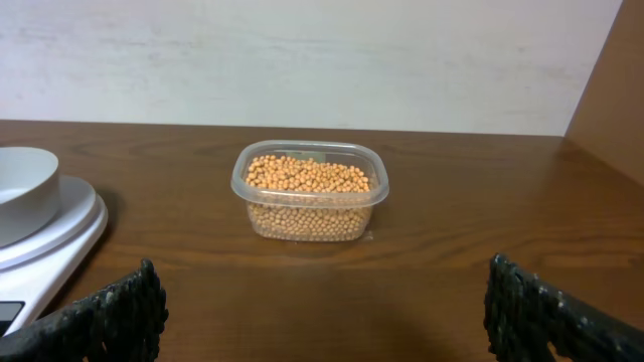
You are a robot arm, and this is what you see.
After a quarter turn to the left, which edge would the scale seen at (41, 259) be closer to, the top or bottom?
Bottom.
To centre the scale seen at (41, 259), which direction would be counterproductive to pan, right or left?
Right.
